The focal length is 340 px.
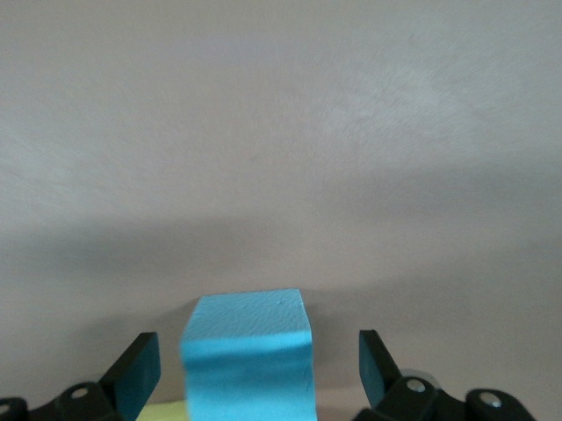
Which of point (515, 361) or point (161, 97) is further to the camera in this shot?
point (515, 361)

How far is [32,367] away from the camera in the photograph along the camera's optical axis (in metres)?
0.211

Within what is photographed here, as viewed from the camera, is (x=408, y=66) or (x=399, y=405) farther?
(x=408, y=66)

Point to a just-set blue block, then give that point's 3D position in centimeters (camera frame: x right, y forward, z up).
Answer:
[248, 355], at (-1.6, 15.1, -6.4)

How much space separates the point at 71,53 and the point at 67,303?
0.485ft

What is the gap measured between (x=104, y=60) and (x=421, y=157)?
0.193 meters

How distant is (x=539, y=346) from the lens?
0.728 feet

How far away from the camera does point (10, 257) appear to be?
203mm

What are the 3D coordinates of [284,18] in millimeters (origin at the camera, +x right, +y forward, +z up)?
(1, 193, 111)

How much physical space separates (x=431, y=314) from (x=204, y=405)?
5.79 inches

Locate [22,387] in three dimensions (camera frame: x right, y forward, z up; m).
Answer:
(-0.164, 0.212, -0.110)

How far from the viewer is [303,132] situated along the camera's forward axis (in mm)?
201

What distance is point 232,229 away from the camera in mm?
204

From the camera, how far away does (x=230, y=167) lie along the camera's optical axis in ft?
0.659

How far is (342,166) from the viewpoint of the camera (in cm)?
20.4

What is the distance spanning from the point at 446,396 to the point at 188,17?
0.216 meters

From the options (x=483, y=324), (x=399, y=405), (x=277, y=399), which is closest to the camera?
(x=399, y=405)

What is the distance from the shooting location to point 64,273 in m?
0.205
